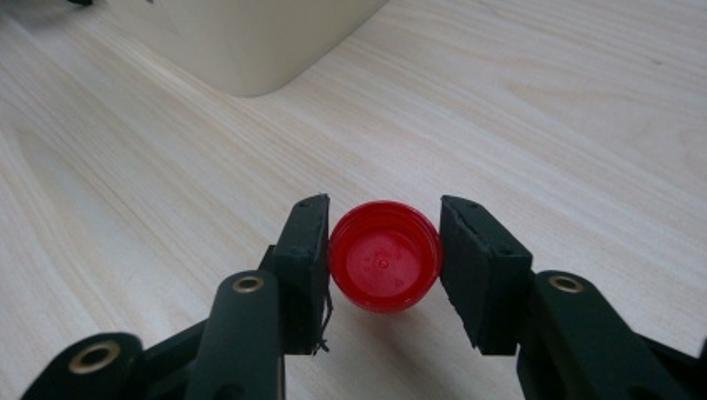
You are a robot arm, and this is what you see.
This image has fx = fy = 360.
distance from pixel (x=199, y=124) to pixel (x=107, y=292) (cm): 8.6
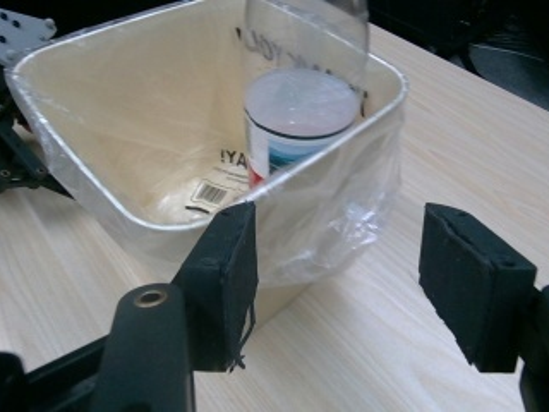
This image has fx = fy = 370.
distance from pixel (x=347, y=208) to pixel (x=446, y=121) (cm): 26.4
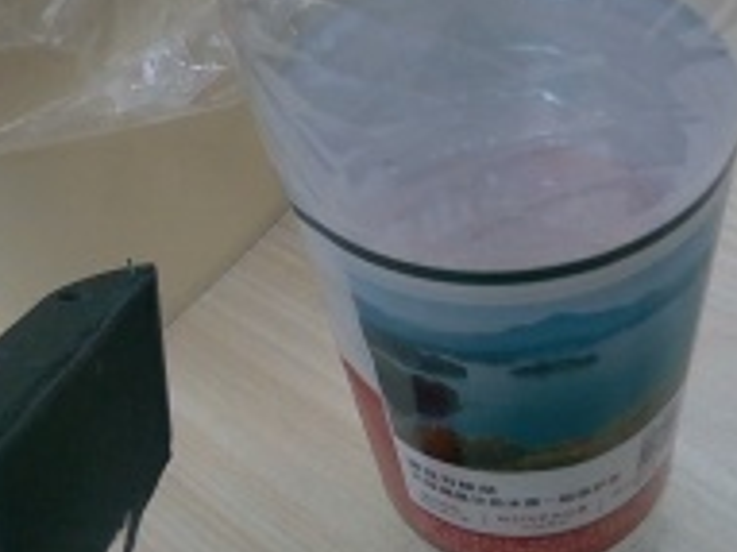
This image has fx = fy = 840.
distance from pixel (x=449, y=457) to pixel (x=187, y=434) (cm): 12.3
